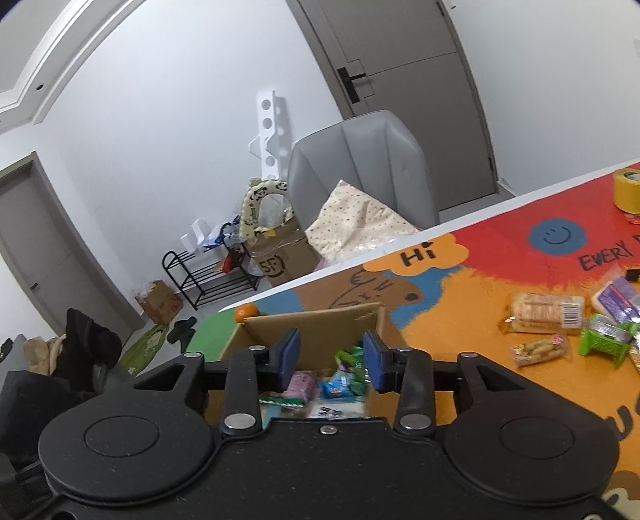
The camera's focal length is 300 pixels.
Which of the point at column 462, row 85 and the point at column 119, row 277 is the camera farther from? the point at column 119, row 277
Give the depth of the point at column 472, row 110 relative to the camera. 1.53 m
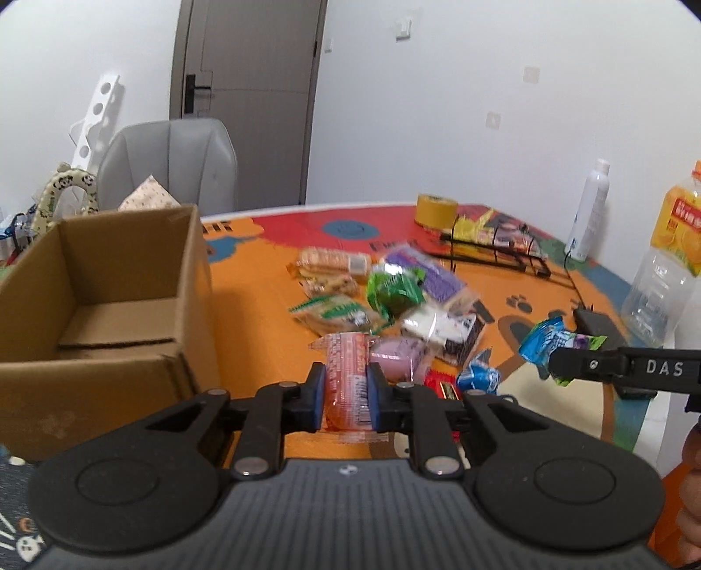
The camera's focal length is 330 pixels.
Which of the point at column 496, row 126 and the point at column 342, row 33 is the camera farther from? the point at column 342, row 33
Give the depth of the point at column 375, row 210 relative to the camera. 0.64 m
